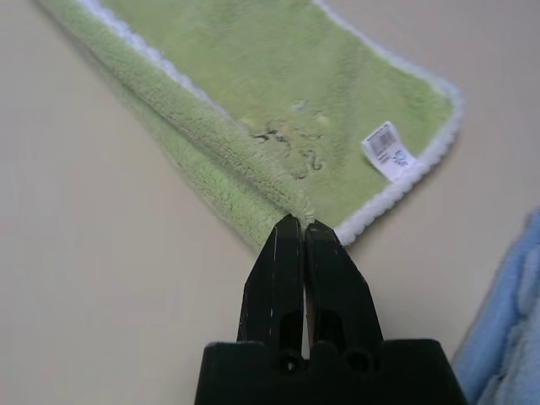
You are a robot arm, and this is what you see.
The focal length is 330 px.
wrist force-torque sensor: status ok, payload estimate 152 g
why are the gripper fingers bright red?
The gripper fingers are actually black, not red.
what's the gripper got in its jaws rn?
It's pinching the edge of a light green cloth with white trim.
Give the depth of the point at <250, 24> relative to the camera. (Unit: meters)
~0.221 metres
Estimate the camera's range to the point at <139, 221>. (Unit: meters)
~0.169 metres
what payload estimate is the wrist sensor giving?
The wrist sensor's payload estimate is 152 g.
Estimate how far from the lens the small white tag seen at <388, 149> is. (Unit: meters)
~0.184 metres
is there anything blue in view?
Yes, there's a blue fabric item at the right edge.
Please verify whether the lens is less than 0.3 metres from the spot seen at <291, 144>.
yes
